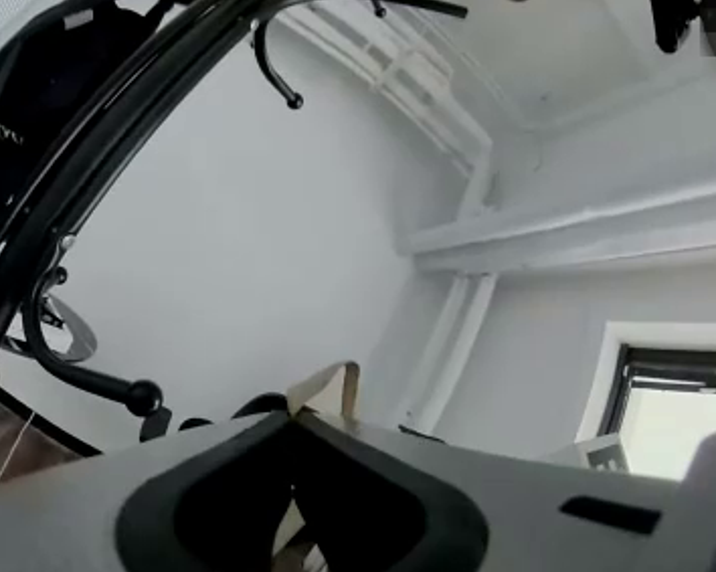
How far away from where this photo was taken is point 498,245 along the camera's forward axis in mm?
1552

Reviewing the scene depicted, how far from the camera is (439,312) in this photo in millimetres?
2021

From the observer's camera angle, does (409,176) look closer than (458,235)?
No

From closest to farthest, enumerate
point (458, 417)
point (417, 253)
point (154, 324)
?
1. point (154, 324)
2. point (458, 417)
3. point (417, 253)

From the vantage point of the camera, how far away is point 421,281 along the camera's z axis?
2032 millimetres

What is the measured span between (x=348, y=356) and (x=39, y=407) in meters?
1.74

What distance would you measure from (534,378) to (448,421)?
475mm

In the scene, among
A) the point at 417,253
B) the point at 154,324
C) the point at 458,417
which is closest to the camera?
the point at 154,324

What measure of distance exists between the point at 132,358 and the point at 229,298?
1.930ft

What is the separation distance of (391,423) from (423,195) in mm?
1471

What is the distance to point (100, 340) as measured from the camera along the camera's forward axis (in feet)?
3.77

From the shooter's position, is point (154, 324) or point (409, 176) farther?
point (409, 176)

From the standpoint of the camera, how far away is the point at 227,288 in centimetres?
146.3

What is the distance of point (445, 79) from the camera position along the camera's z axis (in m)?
1.66

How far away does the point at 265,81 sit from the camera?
1612 millimetres

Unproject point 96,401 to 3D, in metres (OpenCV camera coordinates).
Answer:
(-1.266, 0.618, 1.133)

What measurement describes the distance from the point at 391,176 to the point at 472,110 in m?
0.80

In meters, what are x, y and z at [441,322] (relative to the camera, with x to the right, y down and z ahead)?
(0.488, 0.211, 1.799)

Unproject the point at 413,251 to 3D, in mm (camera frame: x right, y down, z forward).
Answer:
(357, -217, 1971)

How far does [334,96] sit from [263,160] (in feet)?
2.32

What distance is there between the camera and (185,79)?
17.6 centimetres

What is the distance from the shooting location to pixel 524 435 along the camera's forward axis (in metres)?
1.28
